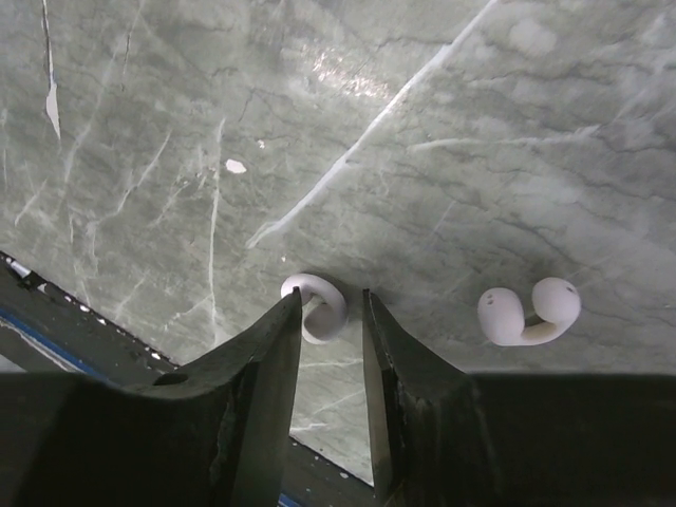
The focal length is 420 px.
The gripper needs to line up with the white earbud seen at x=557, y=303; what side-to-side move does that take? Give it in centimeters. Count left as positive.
-6.4
